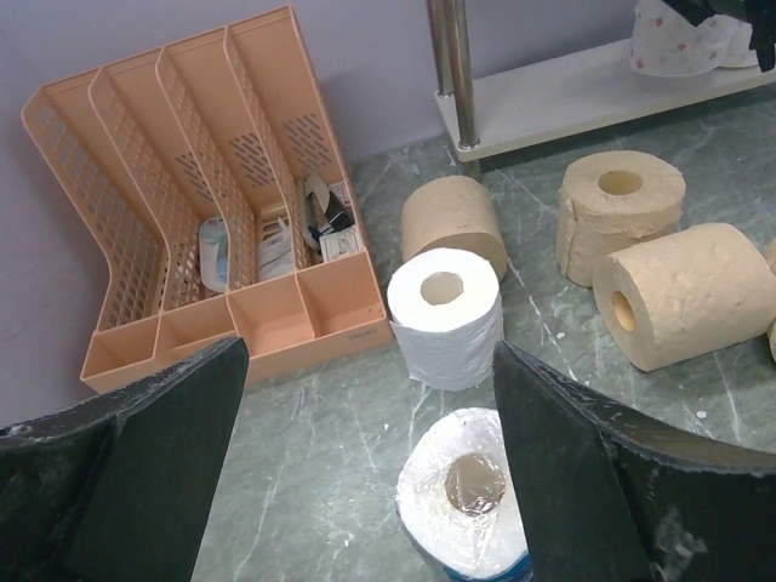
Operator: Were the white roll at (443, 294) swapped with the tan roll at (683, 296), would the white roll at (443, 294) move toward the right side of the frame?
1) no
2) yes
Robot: 2) yes
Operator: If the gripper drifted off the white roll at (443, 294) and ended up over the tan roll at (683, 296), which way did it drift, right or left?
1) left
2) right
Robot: 2) right
